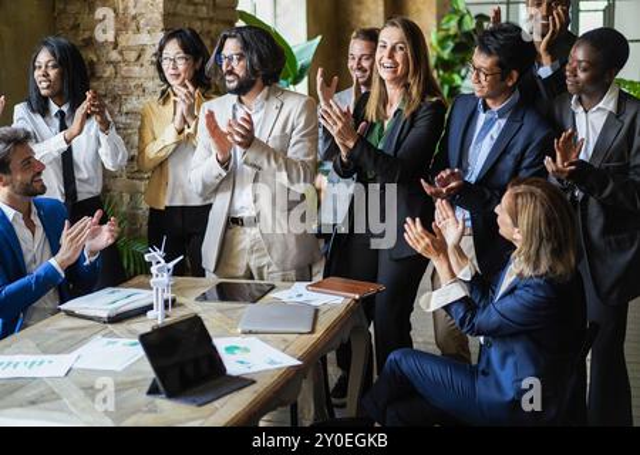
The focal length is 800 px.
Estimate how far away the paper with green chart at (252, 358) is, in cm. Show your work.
Endpoints: (223, 364), (299, 360)
Physical size ≈ 22.1 cm
Apparent size = √((299 − 223)² + (364 − 360)²) = 76 px
Depth = focal length × physical size ÷ apparent size = 800 × 22.1 ÷ 76 = 232.6 cm
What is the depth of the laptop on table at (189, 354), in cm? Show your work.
Endpoints: (138, 337), (254, 382)
Physical size ≈ 31.9 cm
Apparent size = √((254 − 138)² + (382 − 337)²) = 124 px
Depth = focal length × physical size ÷ apparent size = 800 × 31.9 ÷ 124 = 205.8 cm
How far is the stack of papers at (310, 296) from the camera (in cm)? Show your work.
Endpoints: (273, 292), (342, 302)
Physical size ≈ 26.0 cm
Apparent size = √((342 − 273)² + (302 − 292)²) = 70 px
Depth = focal length × physical size ÷ apparent size = 800 × 26.0 ÷ 70 = 297.1 cm
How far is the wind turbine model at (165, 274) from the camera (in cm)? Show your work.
Endpoints: (166, 238), (148, 318)
Physical size ≈ 27.7 cm
Apparent size = √((166 − 148)² + (318 − 238)²) = 82 px
Depth = focal length × physical size ÷ apparent size = 800 × 27.7 ÷ 82 = 270.2 cm
